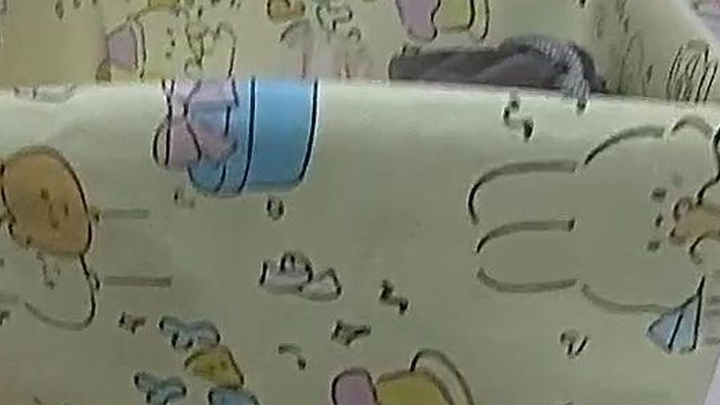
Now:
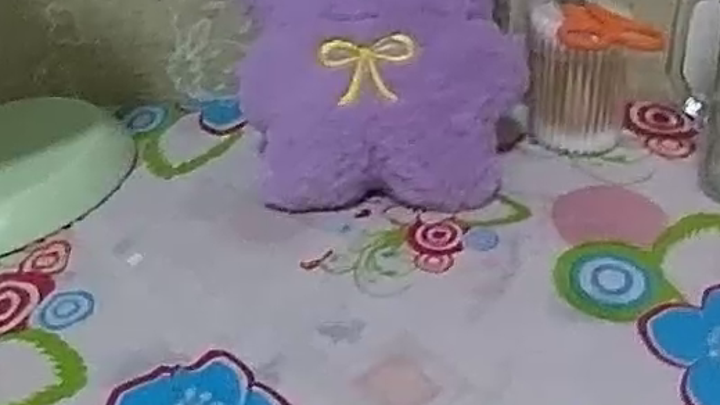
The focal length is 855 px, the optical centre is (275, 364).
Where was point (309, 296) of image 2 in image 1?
hidden
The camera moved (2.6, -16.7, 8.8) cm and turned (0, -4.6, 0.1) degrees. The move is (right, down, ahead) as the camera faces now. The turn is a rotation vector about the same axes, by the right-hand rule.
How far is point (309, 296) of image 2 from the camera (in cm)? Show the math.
In image 1: hidden, so can't triangulate
Estimated depth ≈ 36.3 cm
